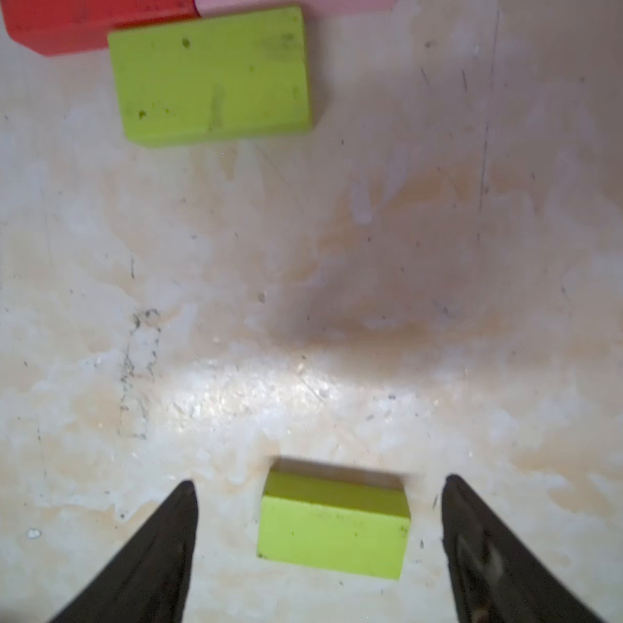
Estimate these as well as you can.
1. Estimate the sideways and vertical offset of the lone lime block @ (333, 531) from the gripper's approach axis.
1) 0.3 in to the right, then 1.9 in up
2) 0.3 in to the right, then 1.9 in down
2) 0.3 in to the right, then 1.9 in down
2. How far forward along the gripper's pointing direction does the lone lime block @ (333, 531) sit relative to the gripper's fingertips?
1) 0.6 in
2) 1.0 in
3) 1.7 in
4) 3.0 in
2) 1.0 in
